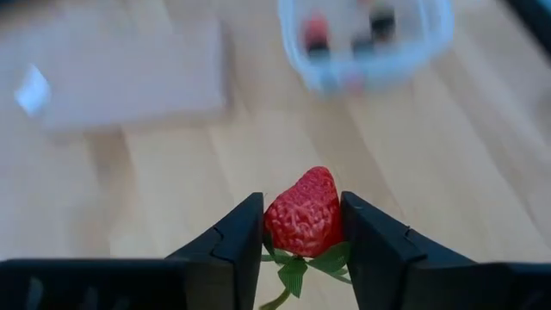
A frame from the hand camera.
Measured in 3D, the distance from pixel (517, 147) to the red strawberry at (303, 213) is 9.9 in.
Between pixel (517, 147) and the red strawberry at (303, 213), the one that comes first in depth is the red strawberry at (303, 213).
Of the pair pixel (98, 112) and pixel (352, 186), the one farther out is pixel (98, 112).
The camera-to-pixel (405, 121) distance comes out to 10.5 in.
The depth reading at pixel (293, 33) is 12.1 in.
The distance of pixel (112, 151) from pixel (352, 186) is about 10.4 in.
